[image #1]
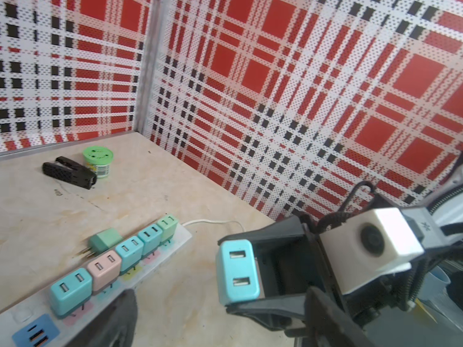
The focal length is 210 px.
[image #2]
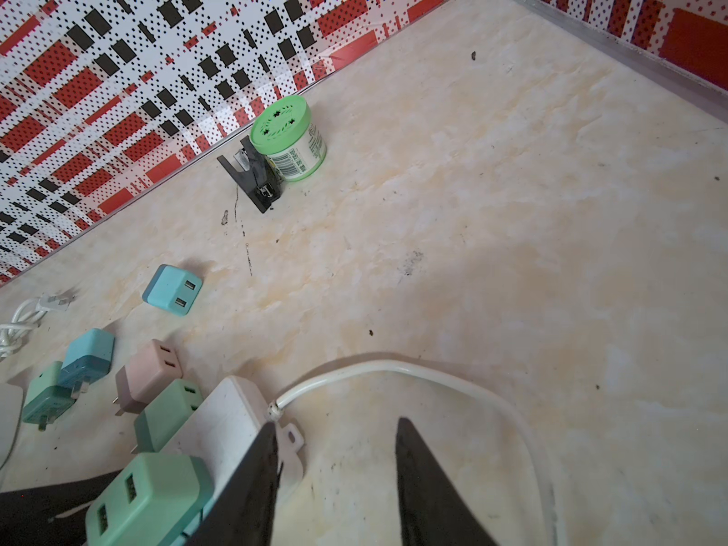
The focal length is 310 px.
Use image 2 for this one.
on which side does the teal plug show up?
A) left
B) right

A

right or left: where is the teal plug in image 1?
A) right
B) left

B

